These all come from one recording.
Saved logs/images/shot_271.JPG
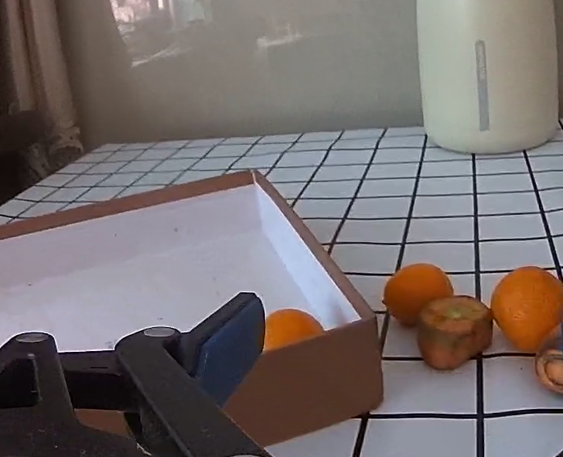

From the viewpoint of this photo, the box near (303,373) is 21.3 cm away.
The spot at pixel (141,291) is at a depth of 35.6 cm.
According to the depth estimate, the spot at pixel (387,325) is 28.7 cm from the camera.
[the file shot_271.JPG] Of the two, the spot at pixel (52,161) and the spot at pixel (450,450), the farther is the spot at pixel (52,161).
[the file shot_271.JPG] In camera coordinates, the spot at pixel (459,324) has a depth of 24.1 cm.
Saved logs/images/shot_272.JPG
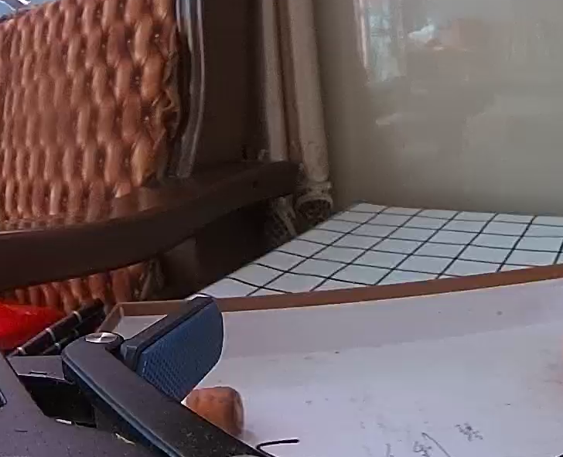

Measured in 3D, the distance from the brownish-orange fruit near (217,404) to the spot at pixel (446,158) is 50.1 cm.
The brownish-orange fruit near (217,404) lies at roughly 30.0 cm from the camera.
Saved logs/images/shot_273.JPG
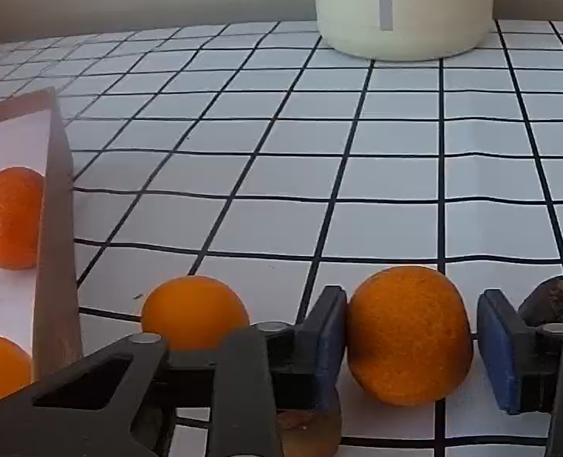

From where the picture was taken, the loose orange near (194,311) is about 16.8 cm away.
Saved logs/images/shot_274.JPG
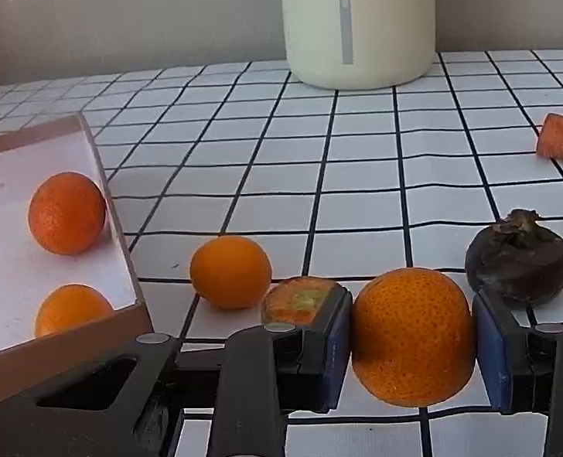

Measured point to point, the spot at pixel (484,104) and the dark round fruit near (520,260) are 23.5 cm apart.
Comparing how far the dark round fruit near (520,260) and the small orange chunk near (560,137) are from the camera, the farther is the small orange chunk.
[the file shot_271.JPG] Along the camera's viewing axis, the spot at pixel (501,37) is 44.1 cm out.
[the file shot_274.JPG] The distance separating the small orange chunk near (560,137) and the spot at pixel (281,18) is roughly 35.3 cm.
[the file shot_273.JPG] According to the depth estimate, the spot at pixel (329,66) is 38.3 cm from the camera.
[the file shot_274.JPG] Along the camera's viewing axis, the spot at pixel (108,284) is 26.6 cm out.
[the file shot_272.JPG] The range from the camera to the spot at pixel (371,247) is 59.5 cm.
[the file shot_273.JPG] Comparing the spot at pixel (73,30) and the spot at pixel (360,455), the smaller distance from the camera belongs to the spot at pixel (360,455).
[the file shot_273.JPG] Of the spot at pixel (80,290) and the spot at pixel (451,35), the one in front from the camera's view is the spot at pixel (80,290).
